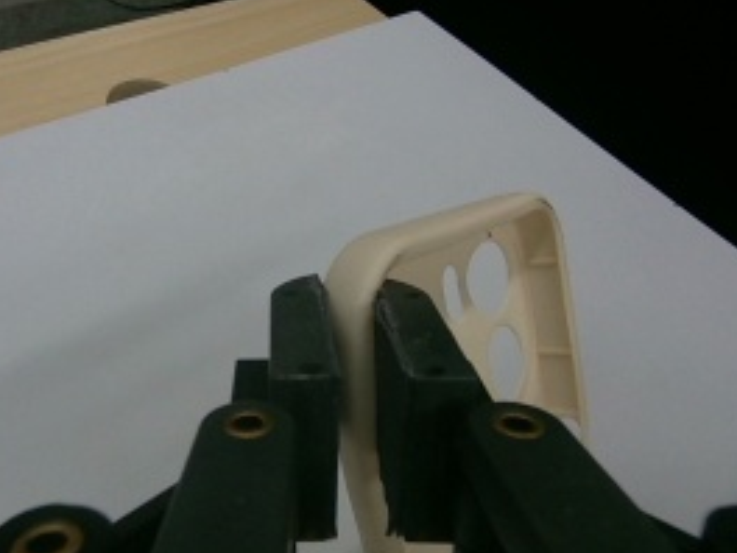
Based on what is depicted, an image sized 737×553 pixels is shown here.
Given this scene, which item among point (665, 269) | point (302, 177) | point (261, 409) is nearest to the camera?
point (261, 409)

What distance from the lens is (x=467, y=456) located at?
0.237 feet

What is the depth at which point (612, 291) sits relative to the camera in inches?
14.35

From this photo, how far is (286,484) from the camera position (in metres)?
0.061

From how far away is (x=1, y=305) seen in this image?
244 mm

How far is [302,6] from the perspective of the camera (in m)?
0.505

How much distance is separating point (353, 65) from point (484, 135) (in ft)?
0.343

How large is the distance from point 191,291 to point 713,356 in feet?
0.939

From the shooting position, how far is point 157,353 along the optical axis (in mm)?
255

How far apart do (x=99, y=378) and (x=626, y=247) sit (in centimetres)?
31.5

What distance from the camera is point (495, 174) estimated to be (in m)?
0.402

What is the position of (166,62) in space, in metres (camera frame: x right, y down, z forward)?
(-0.141, -0.149, 0.409)

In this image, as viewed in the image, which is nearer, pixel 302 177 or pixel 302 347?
pixel 302 347

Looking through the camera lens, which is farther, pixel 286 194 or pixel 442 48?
pixel 442 48

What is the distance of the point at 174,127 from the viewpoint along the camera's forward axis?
344 mm

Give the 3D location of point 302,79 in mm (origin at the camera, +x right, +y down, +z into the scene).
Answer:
(-45, -132, 407)

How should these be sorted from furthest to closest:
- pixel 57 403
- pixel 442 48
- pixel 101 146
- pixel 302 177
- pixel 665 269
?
pixel 442 48 → pixel 665 269 → pixel 302 177 → pixel 101 146 → pixel 57 403

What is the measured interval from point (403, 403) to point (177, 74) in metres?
0.386

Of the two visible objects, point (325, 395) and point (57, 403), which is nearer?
point (325, 395)

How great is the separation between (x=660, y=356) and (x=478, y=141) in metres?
0.174

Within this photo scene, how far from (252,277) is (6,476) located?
0.138 meters

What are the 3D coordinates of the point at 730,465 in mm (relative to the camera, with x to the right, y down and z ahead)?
(176, 93, 317)

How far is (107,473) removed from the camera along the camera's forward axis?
0.218m
